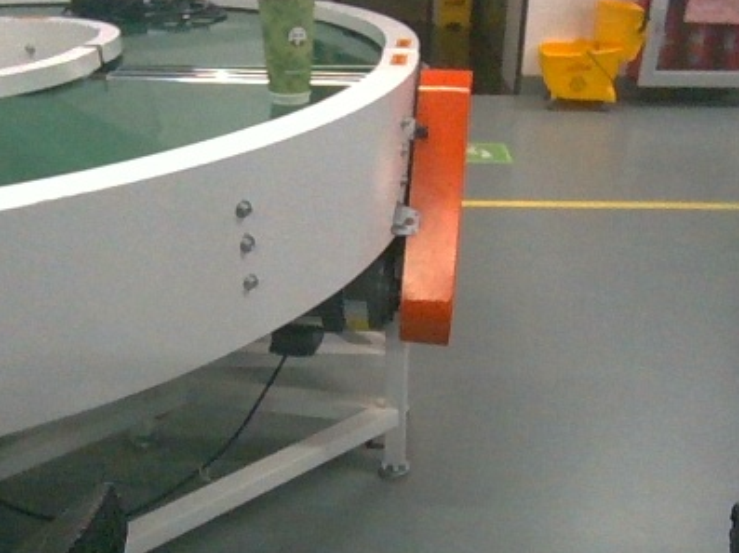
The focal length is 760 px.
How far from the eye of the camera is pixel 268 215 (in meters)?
0.867

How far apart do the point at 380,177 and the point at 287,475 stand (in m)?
0.605

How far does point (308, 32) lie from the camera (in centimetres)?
109.6

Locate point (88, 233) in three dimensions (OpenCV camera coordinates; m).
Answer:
(-0.268, -0.040, 0.722)

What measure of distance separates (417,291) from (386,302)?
6.2 cm

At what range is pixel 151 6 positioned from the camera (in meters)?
1.897

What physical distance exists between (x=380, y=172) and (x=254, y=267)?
0.928 feet

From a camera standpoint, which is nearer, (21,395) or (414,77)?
(21,395)

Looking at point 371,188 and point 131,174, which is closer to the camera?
point 131,174

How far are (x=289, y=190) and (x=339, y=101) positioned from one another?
0.178 metres

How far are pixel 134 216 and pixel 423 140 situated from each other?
57.0 centimetres

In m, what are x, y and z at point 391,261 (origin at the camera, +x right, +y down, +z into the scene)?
(0.036, -0.023, 1.211)

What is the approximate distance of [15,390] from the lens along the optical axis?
734 millimetres

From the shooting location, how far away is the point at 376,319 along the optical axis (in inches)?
48.11

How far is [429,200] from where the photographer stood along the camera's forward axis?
119.3 centimetres

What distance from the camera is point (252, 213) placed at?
2.780ft

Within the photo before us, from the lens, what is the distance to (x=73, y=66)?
4.180ft

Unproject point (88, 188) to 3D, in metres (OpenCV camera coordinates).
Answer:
(-0.264, -0.082, 0.714)

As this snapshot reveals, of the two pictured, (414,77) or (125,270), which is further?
(414,77)

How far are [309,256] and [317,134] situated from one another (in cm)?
15.0

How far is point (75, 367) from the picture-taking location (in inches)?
29.91
